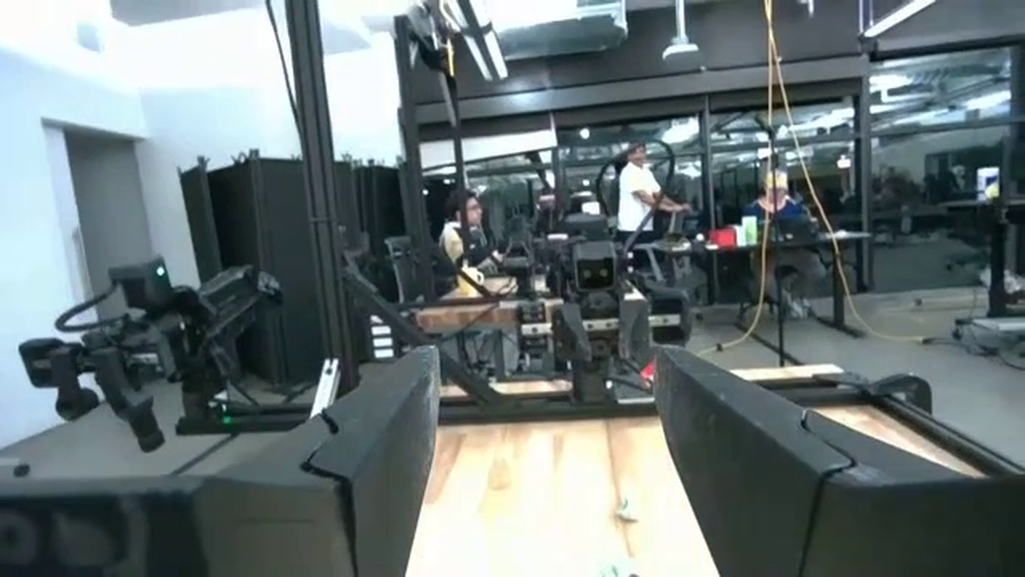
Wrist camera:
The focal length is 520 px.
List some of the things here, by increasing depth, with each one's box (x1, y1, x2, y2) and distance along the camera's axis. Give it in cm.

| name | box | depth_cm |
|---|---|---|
| wooden table | [407, 407, 979, 577] | 51.7 |
| black desk | [940, 197, 1025, 317] | 325.2 |
| black folding screen | [181, 151, 404, 385] | 366.7 |
| black laptop | [770, 216, 818, 244] | 396.1 |
| black desk | [634, 232, 871, 338] | 408.0 |

